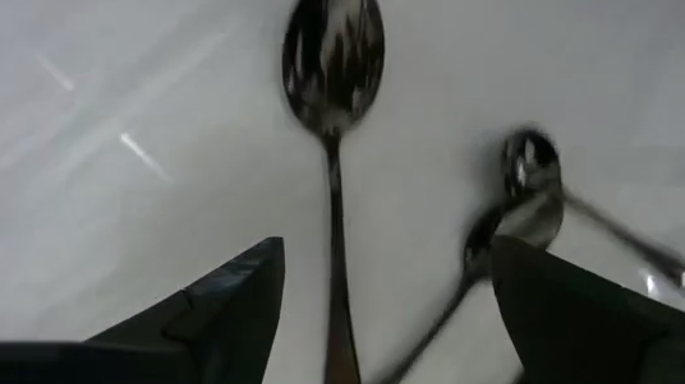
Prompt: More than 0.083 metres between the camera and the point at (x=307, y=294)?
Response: yes

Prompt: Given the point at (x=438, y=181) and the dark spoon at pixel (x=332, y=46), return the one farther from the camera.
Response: the point at (x=438, y=181)

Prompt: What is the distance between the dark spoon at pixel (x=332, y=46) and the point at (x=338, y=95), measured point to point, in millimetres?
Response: approximately 20 millimetres

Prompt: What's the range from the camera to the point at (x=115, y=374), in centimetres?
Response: approximately 4.3 centimetres

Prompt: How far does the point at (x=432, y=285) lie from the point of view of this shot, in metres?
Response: approximately 0.204 metres

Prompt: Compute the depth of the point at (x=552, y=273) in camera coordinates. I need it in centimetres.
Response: approximately 7.9 centimetres

